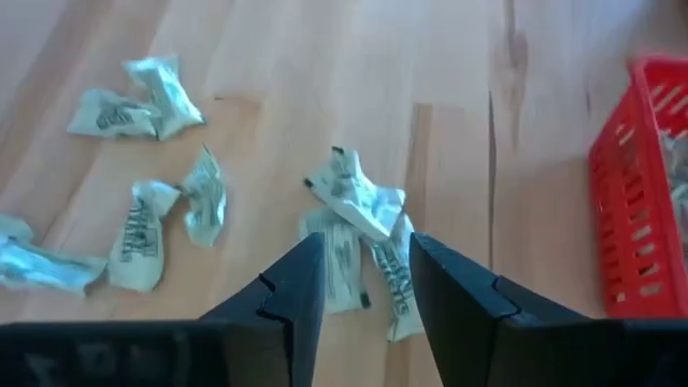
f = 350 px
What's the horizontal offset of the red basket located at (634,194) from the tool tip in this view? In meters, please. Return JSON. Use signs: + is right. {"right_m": 0.104}
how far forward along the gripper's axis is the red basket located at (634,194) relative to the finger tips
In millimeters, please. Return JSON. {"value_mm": 32}
